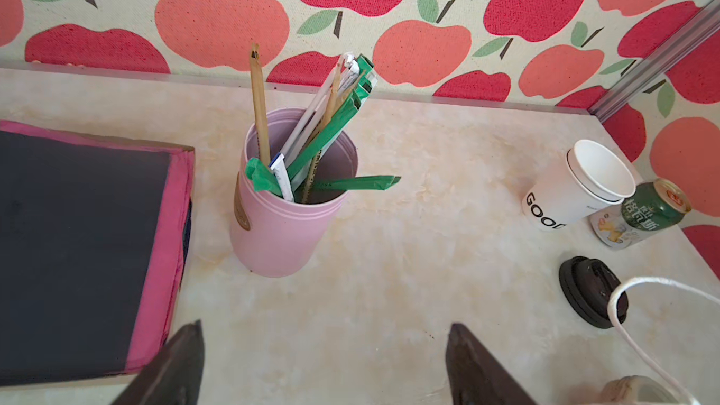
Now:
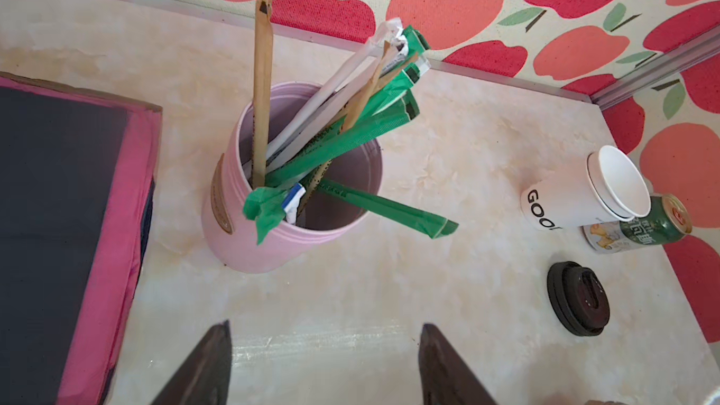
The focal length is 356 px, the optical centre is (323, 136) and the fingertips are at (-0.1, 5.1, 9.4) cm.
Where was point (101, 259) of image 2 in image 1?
[154, 261]
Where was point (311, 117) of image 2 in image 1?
[301, 132]
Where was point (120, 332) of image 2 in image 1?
[170, 315]
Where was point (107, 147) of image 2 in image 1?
[155, 180]
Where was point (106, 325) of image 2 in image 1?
[160, 310]
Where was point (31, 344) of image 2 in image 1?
[108, 322]
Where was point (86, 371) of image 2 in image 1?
[147, 342]
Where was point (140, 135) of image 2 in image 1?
[179, 169]
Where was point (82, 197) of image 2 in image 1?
[140, 217]
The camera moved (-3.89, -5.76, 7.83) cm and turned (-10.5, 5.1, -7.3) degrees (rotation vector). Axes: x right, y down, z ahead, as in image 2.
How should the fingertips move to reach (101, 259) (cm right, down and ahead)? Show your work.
Match in image 1: (154, 261)
Lens distortion: small
With the camera's turn undone = (154, 261) rotated by (10.5, -5.1, 7.3) degrees = (111, 172)
Shift in y = 172 - 259 = -87 px
Pixels from centre = 172 - 136 = 36 px
Depth = (focal length * move down - pixels from centre * move ahead) / shift = (356 * (-5.76) - 36 * 7.83) / (-87) = (-2050.56 - 281.88) / (-87) = -2332.44 / (-87) = 26.8 cm
Right of the camera ~ -16.8 cm
Down from the camera ~ 8.7 cm
From the fingertips = (right, down, depth) - fingertips = (-16.8, 8.7, 26.8) - (-0.1, 5.1, 9.4) = (-16.7, 3.6, 17.4) cm
Between the fingers? no
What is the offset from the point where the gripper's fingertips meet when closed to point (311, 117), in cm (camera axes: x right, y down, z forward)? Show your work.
Match in image 1: (301, 132)
Lens distortion: small
With the camera's turn undone = (301, 132) rotated by (10.5, -5.1, 7.3) degrees = (273, 61)
Shift in y = 61 - 117 = -56 px
Pixels from centre = 61 - 136 = -75 px
Depth = (focal length * move down - pixels from centre * move ahead) / shift = (356 * (-5.76) - (-75) * 7.83) / (-56) = (-2050.56 - (-587.25)) / (-56) = -1463.31 / (-56) = 26.1 cm
Right of the camera = (x - centre x) * depth / focal length = (311 - 323) * 26.1 / 356 = -0.9 cm
Down from the camera = (y - centre y) * depth / focal length = (117 - 136) * 26.1 / 356 = -1.4 cm
From the fingertips = (right, down, depth) - fingertips = (-0.9, -1.4, 26.1) - (-0.1, 5.1, 9.4) = (-0.8, -6.5, 16.7) cm
Between the fingers? no
